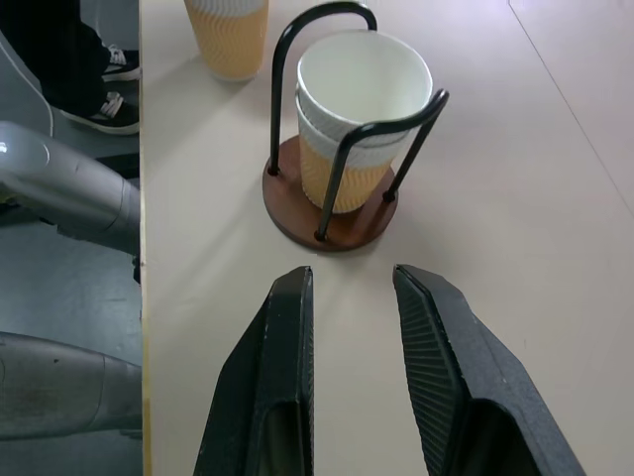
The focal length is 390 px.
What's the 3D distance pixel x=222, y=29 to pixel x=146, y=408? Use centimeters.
27.3
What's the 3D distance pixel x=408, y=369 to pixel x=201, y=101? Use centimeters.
30.9
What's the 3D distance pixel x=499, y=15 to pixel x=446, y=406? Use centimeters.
49.0
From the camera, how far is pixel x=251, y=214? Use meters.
0.295
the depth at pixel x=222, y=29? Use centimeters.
29.9
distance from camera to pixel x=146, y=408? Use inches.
9.4
